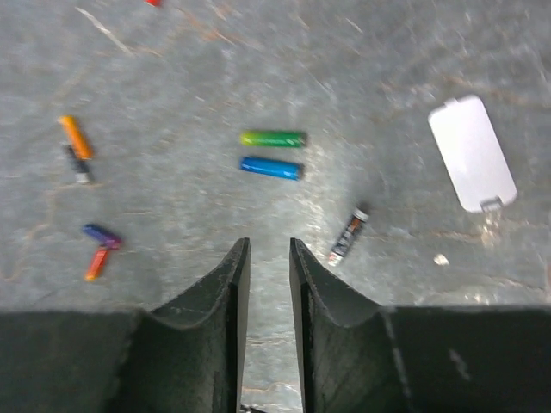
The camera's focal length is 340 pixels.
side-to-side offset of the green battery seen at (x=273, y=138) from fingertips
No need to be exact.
3 millimetres to the right

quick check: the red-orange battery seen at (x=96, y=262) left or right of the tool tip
left

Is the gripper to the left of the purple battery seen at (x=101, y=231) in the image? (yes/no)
no

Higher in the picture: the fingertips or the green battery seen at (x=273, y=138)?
the green battery seen at (x=273, y=138)

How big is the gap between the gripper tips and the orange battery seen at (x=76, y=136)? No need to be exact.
249 millimetres

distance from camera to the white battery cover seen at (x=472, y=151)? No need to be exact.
182 millimetres

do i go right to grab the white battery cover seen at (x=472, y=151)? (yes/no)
yes

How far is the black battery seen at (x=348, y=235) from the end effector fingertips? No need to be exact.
89 millimetres

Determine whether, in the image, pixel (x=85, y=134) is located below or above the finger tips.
above

